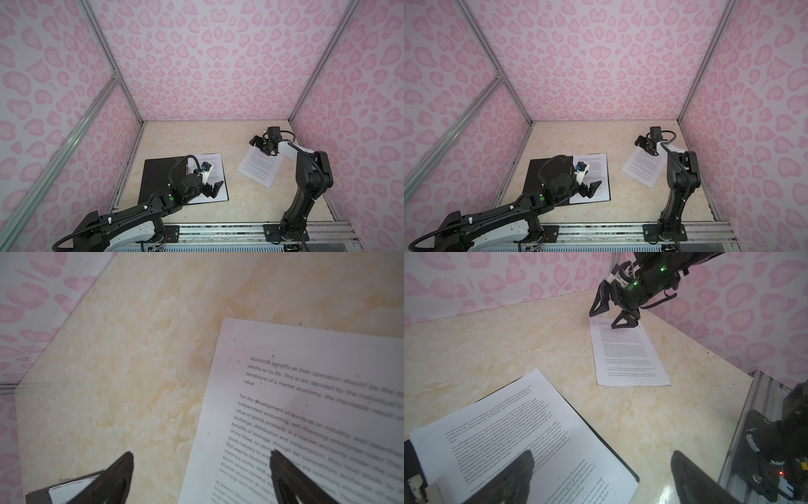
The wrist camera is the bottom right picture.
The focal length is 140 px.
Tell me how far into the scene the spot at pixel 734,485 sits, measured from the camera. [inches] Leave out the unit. 10.2
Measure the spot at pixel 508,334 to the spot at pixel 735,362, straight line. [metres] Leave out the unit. 0.796
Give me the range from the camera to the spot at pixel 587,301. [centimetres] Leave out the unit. 59.1
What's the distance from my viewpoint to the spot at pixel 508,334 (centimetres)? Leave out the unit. 39.8
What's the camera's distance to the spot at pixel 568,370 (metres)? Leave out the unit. 0.356
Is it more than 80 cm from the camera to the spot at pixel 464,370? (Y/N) N
